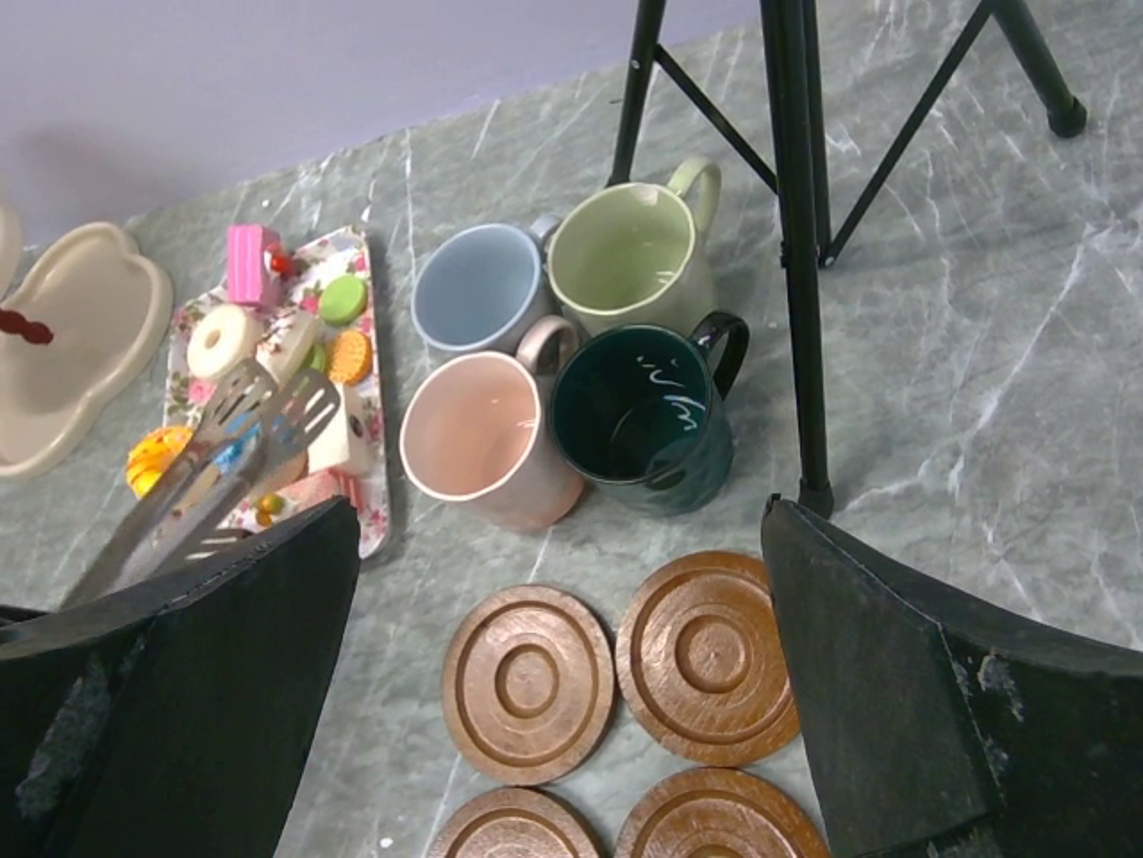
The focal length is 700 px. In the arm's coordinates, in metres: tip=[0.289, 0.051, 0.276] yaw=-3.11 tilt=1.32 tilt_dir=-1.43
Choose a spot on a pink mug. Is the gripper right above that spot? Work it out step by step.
Pink mug: pixel (477, 447)
Spot straight below the gripper: (763, 649)
Error right in the image ≈ -0.160 m
Error up in the image ≈ 0.124 m
Image right, in the arm's axes = (cos(yaw), sin(yaw)) = (cos(-3.11), sin(-3.11)) = (-1.000, -0.032)
Image up, in the arm's axes = (-sin(yaw), cos(yaw)) = (0.032, -1.000)
Move = error right × image right + error up × image up = -0.160 × (-1.000, -0.032) + 0.124 × (0.032, -1.000) = (0.164, -0.119) m
Goal = tip + move = (0.289, 0.051) + (0.164, -0.119) = (0.453, -0.068) m
Length of the move = √(0.164² + (-0.119)²) = 0.203 m
Lined up (within 0.02 m)? 0.203 ≥ 0.02, so no
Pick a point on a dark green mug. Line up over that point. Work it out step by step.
Dark green mug: pixel (640, 428)
Spot straight below the gripper: (763, 649)
Error right in the image ≈ -0.060 m
Error up in the image ≈ 0.130 m
Image right, in the arm's axes = (cos(yaw), sin(yaw)) = (cos(-3.11), sin(-3.11)) = (-1.000, -0.032)
Image up, in the arm's axes = (-sin(yaw), cos(yaw)) = (0.032, -1.000)
Move = error right × image right + error up × image up = -0.060 × (-1.000, -0.032) + 0.130 × (0.032, -1.000) = (0.064, -0.128) m
Goal = tip + move = (0.289, 0.051) + (0.064, -0.128) = (0.353, -0.077) m
Length of the move = √(0.064² + (-0.128)²) = 0.143 m
Already lined up (within 0.02 m)? 0.143 ≥ 0.02, so no
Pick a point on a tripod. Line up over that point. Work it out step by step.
Tripod: pixel (799, 177)
Spot straight below the gripper: (763, 649)
Error right in the image ≈ 0.056 m
Error up in the image ≈ 0.150 m
Image right, in the arm's axes = (cos(yaw), sin(yaw)) = (cos(-3.11), sin(-3.11)) = (-1.000, -0.032)
Image up, in the arm's axes = (-sin(yaw), cos(yaw)) = (0.032, -1.000)
Move = error right × image right + error up × image up = 0.056 × (-1.000, -0.032) + 0.150 × (0.032, -1.000) = (-0.051, -0.152) m
Goal = tip + move = (0.289, 0.051) + (-0.051, -0.152) = (0.238, -0.101) m
Length of the move = √((-0.051)² + (-0.152)²) = 0.160 m
Already lined up (within 0.02 m)? 0.160 ≥ 0.02, so no
